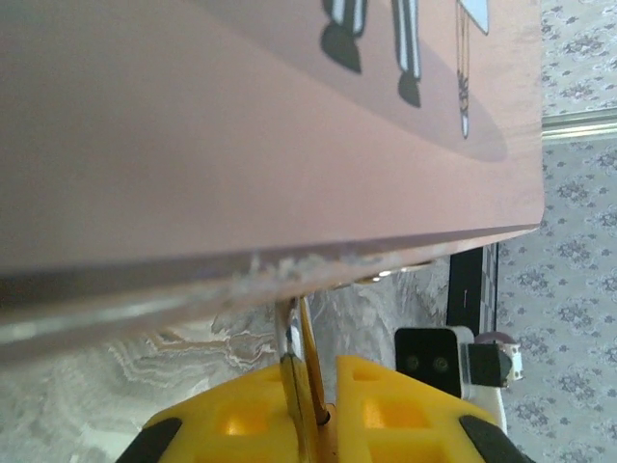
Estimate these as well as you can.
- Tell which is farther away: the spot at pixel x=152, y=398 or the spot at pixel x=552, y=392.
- The spot at pixel x=552, y=392
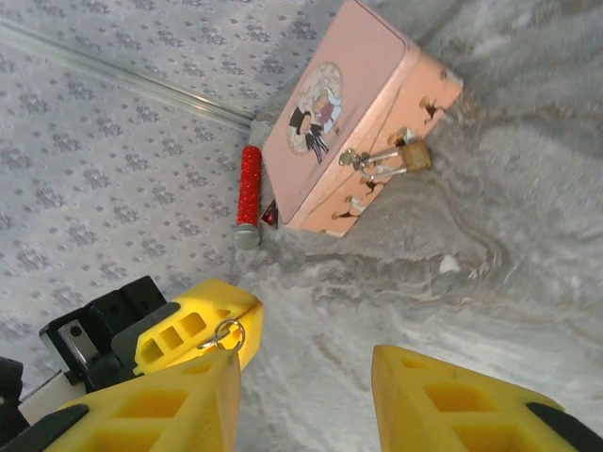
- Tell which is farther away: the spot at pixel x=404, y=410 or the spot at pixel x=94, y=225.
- The spot at pixel x=94, y=225
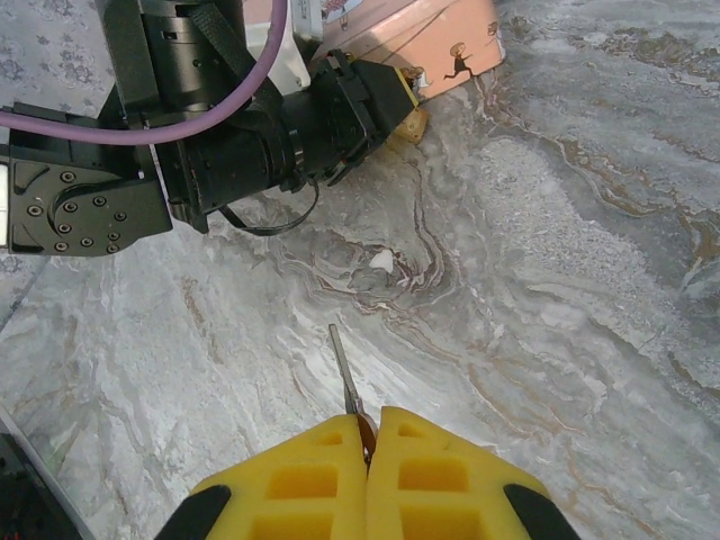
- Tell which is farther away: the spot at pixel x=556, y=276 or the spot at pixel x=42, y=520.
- The spot at pixel x=42, y=520
